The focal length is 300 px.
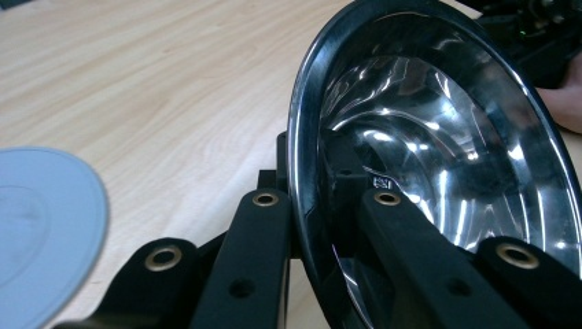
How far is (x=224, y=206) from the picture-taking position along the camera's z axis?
0.24 m

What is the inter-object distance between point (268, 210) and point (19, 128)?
0.31 metres

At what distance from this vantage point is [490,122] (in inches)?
6.67

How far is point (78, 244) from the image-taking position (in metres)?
0.21

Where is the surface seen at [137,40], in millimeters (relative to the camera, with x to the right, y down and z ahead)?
(-175, -142, 338)

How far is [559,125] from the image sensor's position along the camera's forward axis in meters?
0.31

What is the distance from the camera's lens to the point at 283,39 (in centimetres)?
35.5

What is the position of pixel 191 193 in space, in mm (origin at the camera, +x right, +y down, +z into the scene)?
(-82, 24, 244)

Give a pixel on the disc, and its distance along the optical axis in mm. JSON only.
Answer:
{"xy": [41, 220], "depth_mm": 221}

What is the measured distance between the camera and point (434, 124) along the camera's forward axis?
0.572 ft

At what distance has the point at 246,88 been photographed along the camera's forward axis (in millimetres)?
310

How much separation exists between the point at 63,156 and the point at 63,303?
12.0 cm

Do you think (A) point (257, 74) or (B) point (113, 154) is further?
(A) point (257, 74)

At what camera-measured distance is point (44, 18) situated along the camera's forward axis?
34.6 cm

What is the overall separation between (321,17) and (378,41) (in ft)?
0.92

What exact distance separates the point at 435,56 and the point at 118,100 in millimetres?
279

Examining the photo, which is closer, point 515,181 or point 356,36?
point 356,36

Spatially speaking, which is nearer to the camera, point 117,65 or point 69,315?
point 69,315

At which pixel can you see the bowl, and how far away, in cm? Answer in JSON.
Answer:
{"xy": [439, 158], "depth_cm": 17.5}
